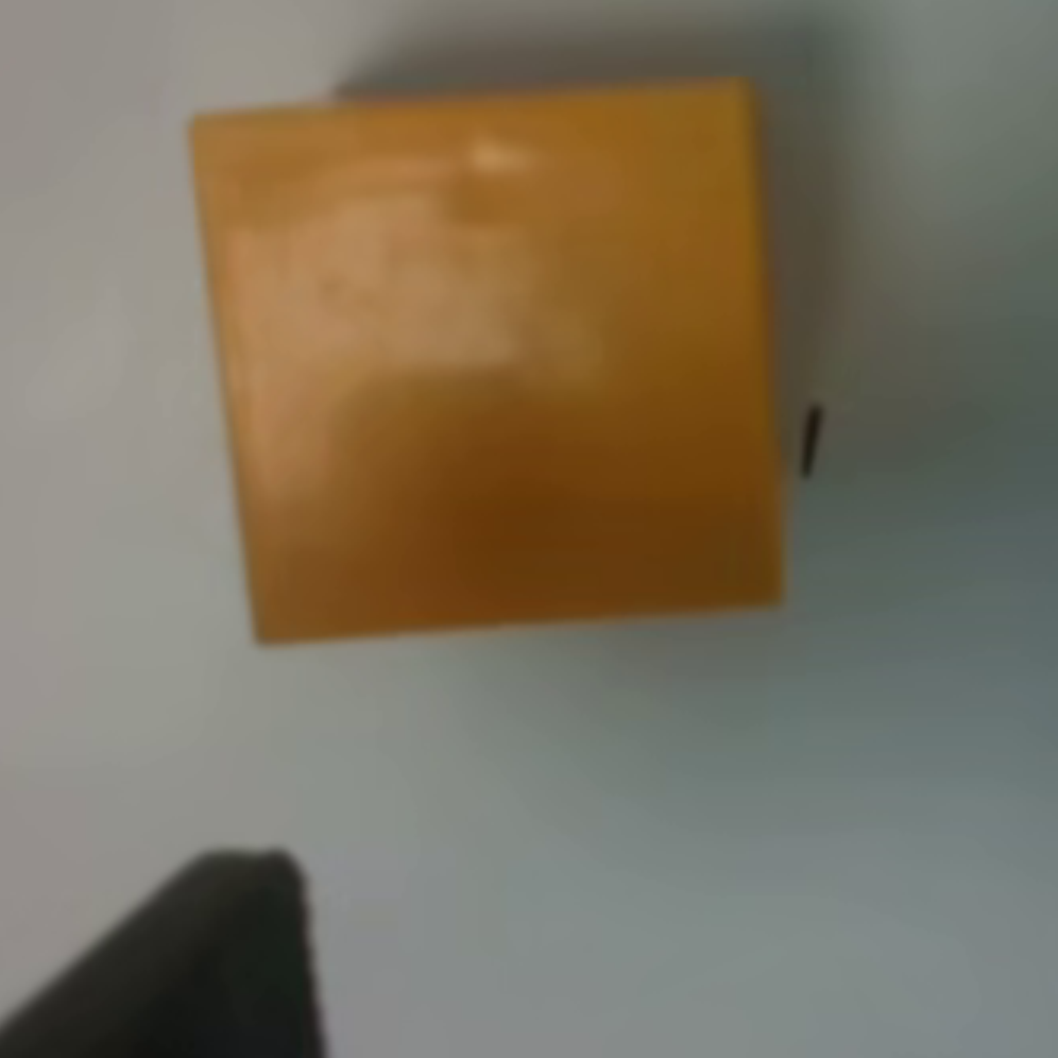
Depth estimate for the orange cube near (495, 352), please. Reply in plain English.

Looks like 145 mm.

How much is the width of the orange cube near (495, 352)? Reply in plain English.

That'd be about 41 mm.

